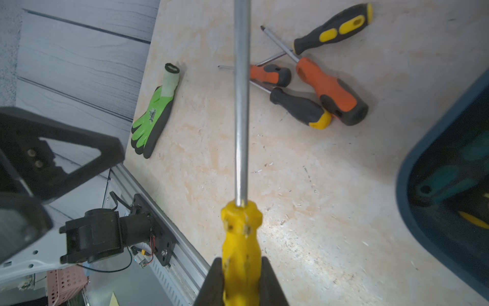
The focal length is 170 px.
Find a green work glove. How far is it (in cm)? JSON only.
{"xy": [148, 126], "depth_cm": 43.2}
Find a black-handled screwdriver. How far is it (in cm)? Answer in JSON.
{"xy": [306, 111], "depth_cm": 20.6}
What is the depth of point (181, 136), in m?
0.380
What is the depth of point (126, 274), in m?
0.500
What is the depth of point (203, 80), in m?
0.346
